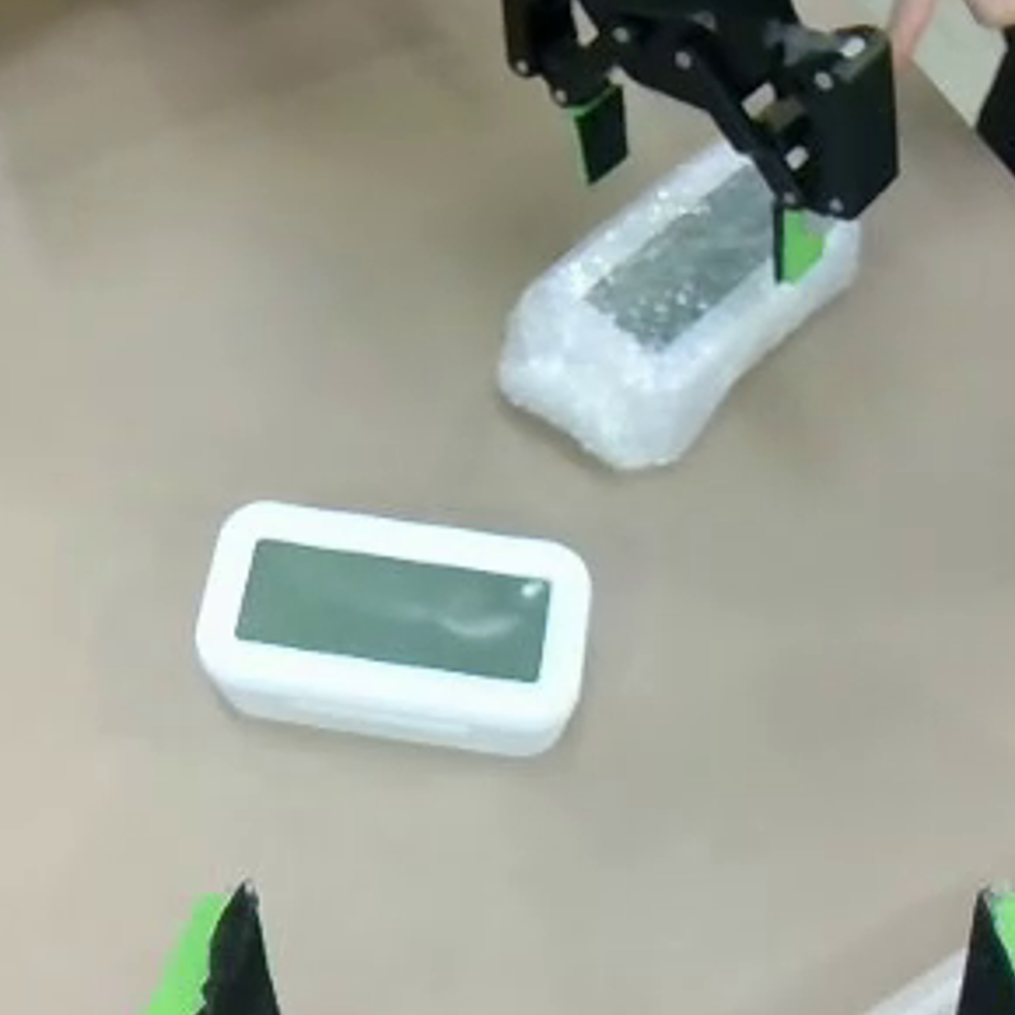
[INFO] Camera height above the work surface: 46.2 centimetres
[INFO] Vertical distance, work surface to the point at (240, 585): 4.7 centimetres
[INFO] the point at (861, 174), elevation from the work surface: 17.0 centimetres
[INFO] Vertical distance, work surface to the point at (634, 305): 5.1 centimetres
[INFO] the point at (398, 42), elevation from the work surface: 0.0 centimetres
